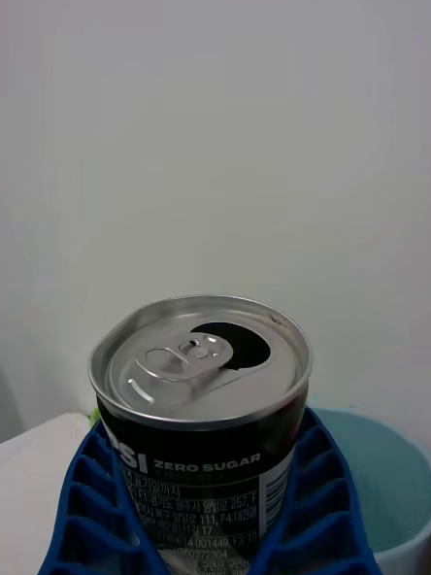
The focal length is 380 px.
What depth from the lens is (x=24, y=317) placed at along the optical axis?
3.099 ft

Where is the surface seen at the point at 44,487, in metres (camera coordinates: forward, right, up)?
(0.625, -0.286, -0.334)

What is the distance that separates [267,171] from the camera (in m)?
0.364

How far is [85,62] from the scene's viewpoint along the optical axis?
20.43 inches

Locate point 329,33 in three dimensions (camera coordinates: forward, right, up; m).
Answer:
(0.296, 0.089, 0.198)

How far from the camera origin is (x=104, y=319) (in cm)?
66.5

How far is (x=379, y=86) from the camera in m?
0.281

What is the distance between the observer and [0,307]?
1046 mm

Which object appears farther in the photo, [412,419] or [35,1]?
[35,1]

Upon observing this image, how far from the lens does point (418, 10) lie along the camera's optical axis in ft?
0.837

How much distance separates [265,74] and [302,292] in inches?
7.98

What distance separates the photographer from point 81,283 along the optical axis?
0.691 metres

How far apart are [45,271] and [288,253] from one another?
0.605 metres

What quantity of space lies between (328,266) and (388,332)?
0.075 m

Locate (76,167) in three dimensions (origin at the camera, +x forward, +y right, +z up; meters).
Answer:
(0.607, -0.225, 0.194)

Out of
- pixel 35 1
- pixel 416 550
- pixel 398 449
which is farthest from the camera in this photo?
pixel 35 1

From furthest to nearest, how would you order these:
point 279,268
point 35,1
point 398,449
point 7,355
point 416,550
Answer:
point 7,355
point 35,1
point 279,268
point 398,449
point 416,550

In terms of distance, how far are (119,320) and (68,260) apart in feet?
0.577

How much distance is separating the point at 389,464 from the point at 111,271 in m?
0.461

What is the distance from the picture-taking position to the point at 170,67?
418mm

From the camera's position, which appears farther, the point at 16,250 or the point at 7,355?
the point at 7,355

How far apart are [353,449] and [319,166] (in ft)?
0.829
